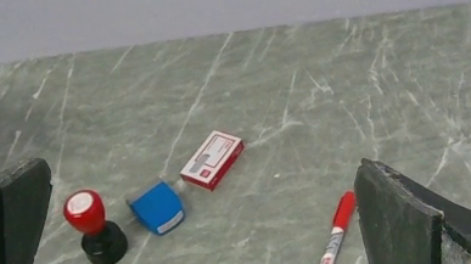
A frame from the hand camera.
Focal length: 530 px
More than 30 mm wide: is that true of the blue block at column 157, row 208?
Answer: yes
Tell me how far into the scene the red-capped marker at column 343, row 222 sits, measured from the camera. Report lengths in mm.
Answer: 485 mm
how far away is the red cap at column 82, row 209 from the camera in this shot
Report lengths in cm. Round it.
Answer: 47 cm
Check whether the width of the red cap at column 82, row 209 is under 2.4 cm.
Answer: no
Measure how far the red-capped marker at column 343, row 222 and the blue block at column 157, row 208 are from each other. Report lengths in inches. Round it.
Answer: 7 in
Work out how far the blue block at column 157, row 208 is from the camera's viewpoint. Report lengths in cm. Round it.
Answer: 52 cm
